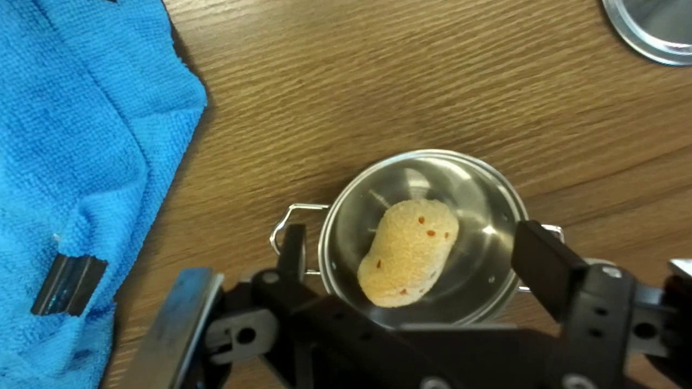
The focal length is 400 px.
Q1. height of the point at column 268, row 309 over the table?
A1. about 4.6 inches

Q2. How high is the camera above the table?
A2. about 8.3 inches

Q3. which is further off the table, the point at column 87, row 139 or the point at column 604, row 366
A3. the point at column 604, row 366

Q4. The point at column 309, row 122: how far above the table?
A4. about 0.0 inches

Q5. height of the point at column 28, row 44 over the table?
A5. about 0.7 inches

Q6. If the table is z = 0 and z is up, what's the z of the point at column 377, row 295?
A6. about 1.3 inches

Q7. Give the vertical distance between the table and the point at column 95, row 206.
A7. about 1.2 inches

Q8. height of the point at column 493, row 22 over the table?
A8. about 0.0 inches

